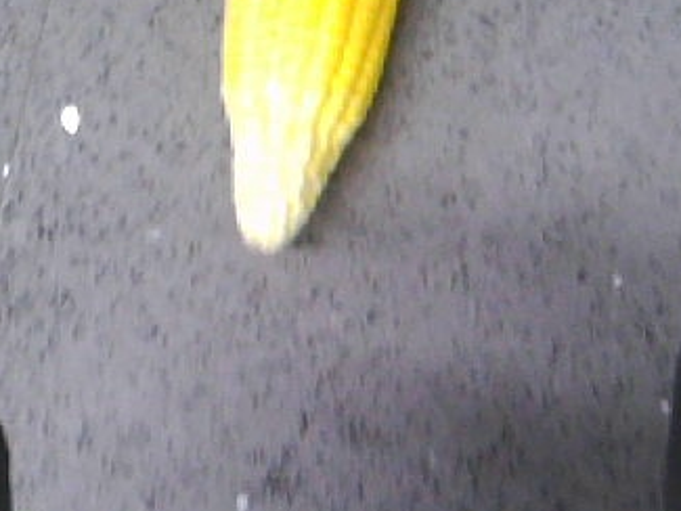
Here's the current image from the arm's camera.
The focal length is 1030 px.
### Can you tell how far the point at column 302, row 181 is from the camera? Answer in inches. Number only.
9.8

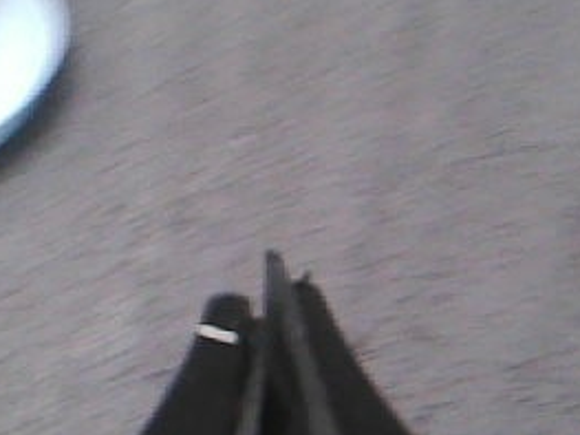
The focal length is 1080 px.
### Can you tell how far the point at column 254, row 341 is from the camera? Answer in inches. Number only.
4.0

